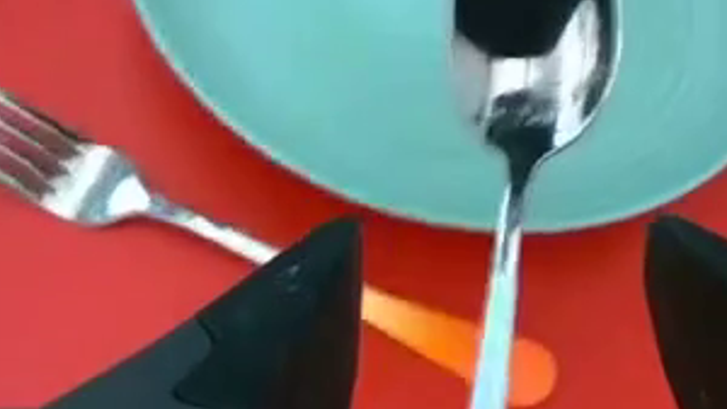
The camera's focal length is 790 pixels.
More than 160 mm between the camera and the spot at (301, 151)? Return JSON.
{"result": true}
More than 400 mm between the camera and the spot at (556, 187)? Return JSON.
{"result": false}
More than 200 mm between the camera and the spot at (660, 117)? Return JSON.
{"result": true}
